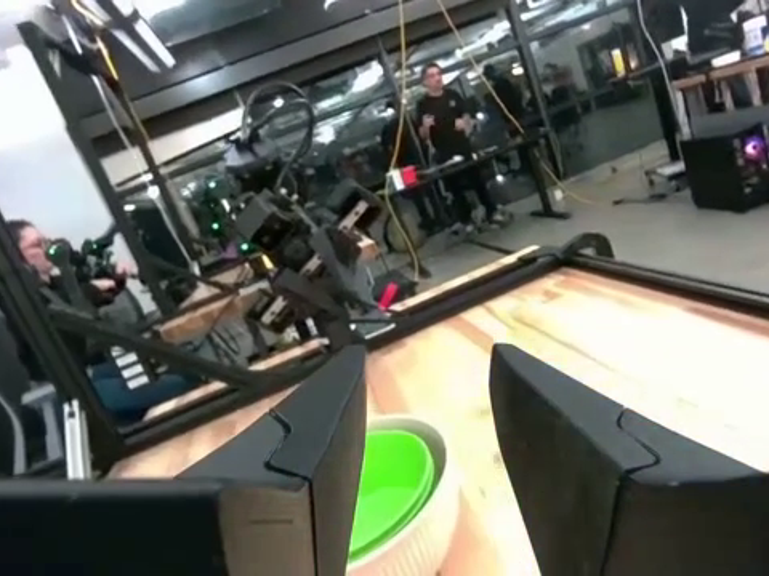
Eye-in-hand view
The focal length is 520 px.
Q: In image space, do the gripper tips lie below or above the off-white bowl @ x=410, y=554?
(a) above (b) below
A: (a) above
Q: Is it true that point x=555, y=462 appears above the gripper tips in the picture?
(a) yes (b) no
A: (b) no
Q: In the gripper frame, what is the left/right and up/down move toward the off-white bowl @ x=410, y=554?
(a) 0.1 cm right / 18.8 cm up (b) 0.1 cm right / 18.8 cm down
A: (b) 0.1 cm right / 18.8 cm down
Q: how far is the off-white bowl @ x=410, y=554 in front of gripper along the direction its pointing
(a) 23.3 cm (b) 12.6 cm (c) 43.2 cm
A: (b) 12.6 cm
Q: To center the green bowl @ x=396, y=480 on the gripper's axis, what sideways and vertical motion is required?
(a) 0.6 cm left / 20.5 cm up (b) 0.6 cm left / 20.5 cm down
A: (b) 0.6 cm left / 20.5 cm down
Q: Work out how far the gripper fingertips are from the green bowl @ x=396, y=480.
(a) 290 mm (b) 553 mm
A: (a) 290 mm
